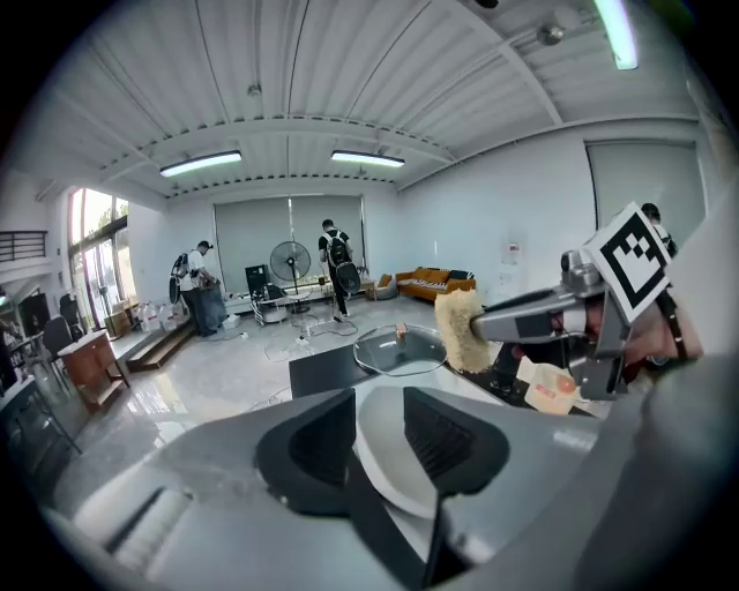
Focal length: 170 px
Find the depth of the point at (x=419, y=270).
3.67 metres
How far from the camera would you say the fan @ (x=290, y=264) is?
3.07 metres
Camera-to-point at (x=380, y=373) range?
0.42 metres
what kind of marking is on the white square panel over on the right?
a black and white blocky marker pattern
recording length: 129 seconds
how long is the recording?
129 seconds
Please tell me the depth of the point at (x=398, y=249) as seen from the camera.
4.18 metres
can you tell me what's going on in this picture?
a fisheye view of a big white room with a few people wearing backpacks, a sofa and a standing fan in the back, and grippers working near a table up front.
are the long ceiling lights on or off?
they're on
